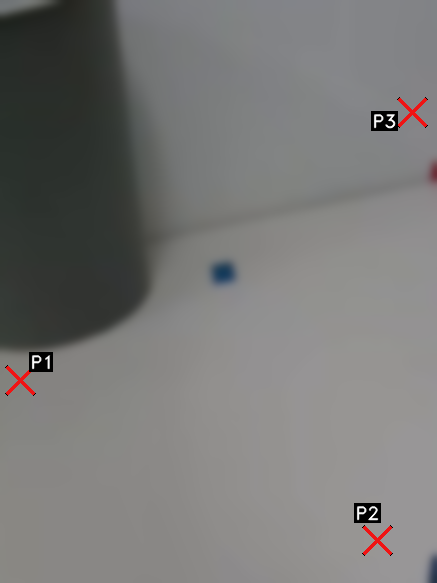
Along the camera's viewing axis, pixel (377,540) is twenty-nine centimetres out.
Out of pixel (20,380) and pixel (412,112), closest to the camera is pixel (20,380).
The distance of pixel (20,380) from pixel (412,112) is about forty-two centimetres.
